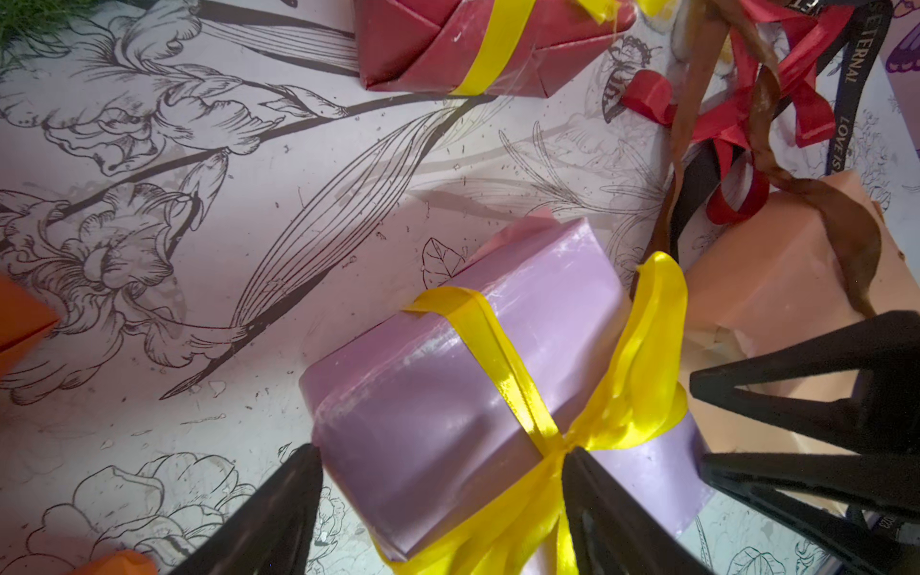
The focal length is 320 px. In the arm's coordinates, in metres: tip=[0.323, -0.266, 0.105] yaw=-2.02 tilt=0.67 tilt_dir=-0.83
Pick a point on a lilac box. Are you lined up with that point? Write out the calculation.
Lilac box: pixel (423, 442)
Going straight down, the gripper lands at: (434, 449)
Offset right in the image ≈ -0.004 m
Offset up in the image ≈ 0.003 m
Image right, in the arm's axes = (cos(yaw), sin(yaw)) = (cos(-2.02), sin(-2.02)) = (-0.434, -0.901)
Image up, in the arm's axes = (-sin(yaw), cos(yaw)) = (0.901, -0.434)
Move = offset right × image right + offset up × image up = -0.004 × (-0.434, -0.901) + 0.003 × (0.901, -0.434) = (0.004, 0.002) m
Target = tip + move = (0.323, -0.266) + (0.004, 0.002) = (0.327, -0.264) m
Length of the move = √(0.004² + 0.002²) = 0.004 m
Lined up (within 0.02 m)? 0.004 < 0.02, so yes
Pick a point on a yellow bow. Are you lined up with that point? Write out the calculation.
Yellow bow: pixel (637, 404)
Going straight down, the gripper lands at: (434, 449)
Offset right in the image ≈ 0.077 m
Offset up in the image ≈ 0.011 m
Image right, in the arm's axes = (cos(yaw), sin(yaw)) = (cos(-2.02), sin(-2.02)) = (-0.434, -0.901)
Image up, in the arm's axes = (-sin(yaw), cos(yaw)) = (0.901, -0.434)
Move = offset right × image right + offset up × image up = 0.077 × (-0.434, -0.901) + 0.011 × (0.901, -0.434) = (-0.024, -0.074) m
Target = tip + move = (0.323, -0.266) + (-0.024, -0.074) = (0.299, -0.340) m
Length of the move = √((-0.024)² + (-0.074)²) = 0.078 m
Lined up (within 0.02 m)? 0.078 ≥ 0.02, so no
